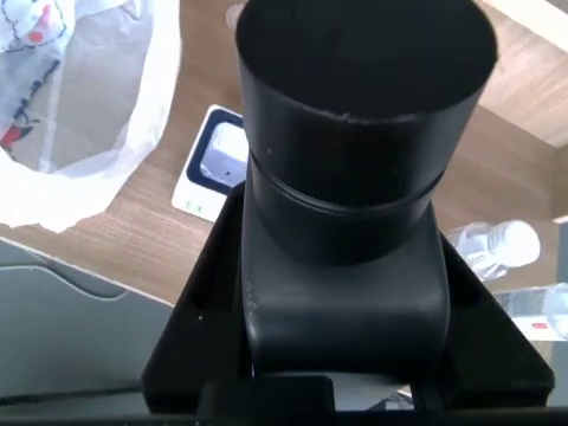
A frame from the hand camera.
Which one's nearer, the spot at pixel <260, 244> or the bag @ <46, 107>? the spot at pixel <260, 244>
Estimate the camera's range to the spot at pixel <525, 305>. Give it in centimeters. 40.1 cm
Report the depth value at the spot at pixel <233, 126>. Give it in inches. 19.3 in
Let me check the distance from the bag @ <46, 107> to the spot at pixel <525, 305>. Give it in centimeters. 56.7 cm
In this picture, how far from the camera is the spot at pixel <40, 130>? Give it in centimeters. 42.6 cm
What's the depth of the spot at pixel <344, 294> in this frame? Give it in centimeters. 7.0 cm
